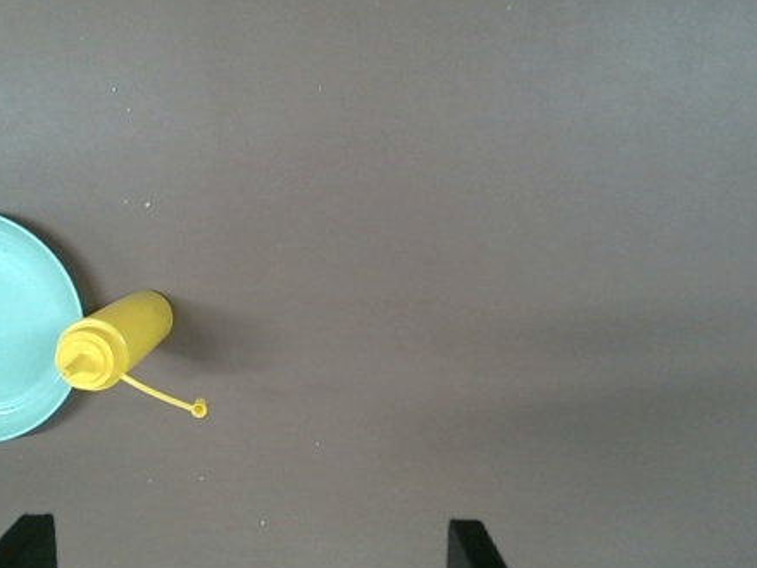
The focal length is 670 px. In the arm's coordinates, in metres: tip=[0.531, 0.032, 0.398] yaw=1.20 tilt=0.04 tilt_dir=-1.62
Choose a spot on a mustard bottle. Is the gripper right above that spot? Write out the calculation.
Mustard bottle: at (116, 340)
Where the gripper would land: (301, 302)
Error right in the image ≈ -0.114 m
Error up in the image ≈ -0.005 m
Image right, in the arm's axes = (cos(yaw), sin(yaw)) = (cos(1.20), sin(1.20)) = (0.362, 0.932)
Image up, in the arm's axes = (-sin(yaw), cos(yaw)) = (-0.932, 0.362)
Move = error right × image right + error up × image up = -0.114 × (0.362, 0.932) + (-0.005) × (-0.932, 0.362) = (-0.037, -0.108) m
New position = tip + move = (0.531, 0.032) + (-0.037, -0.108) = (0.494, -0.076) m
Distance to move = √((-0.037)² + (-0.108)²) = 0.114 m
Lined up (within 0.02 m)? 0.114 ≥ 0.02, so no
